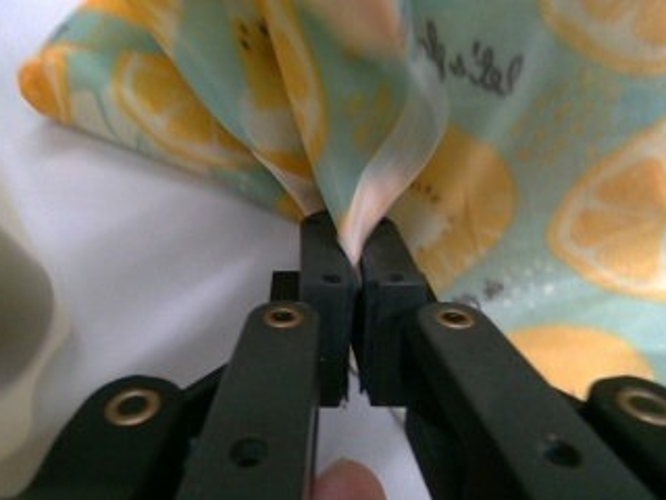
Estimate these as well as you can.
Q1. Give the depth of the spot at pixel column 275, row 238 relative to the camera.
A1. 12.0 centimetres

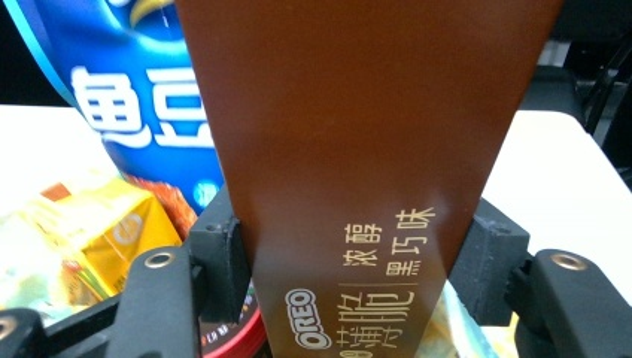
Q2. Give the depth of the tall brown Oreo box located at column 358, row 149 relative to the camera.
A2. 6.2 centimetres

